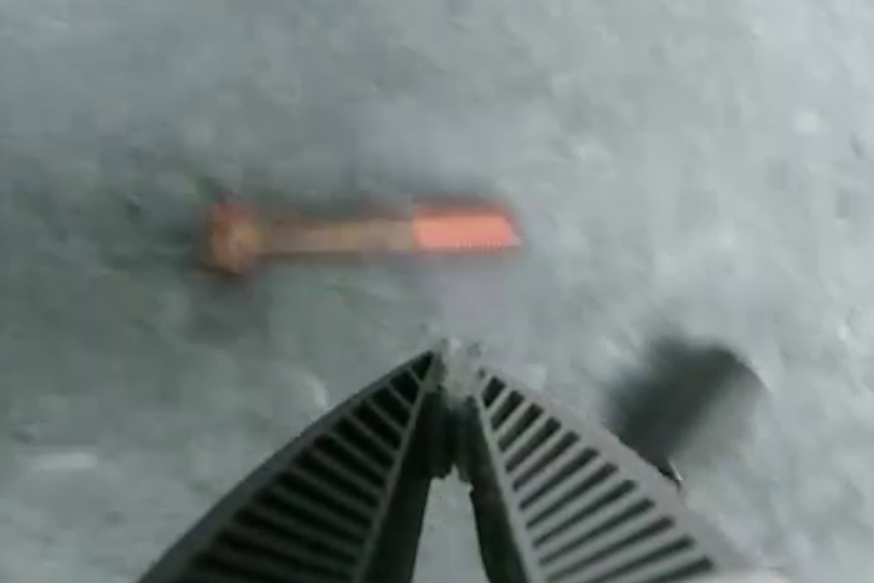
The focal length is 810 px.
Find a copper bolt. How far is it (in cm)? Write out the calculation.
Pixel: (243, 239)
Edge pixels: (207, 238), (518, 240)
Span in pixels = √((518 − 207)² + (240 − 238)²) = 311 px
Physical span ≈ 7.2 cm
Distance from the camera = focal length × physical span / span in pixels = 810 × 7.2 / 311 = 18.8 cm
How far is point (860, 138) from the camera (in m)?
0.245
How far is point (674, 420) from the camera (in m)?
0.188
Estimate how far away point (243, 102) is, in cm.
19.7
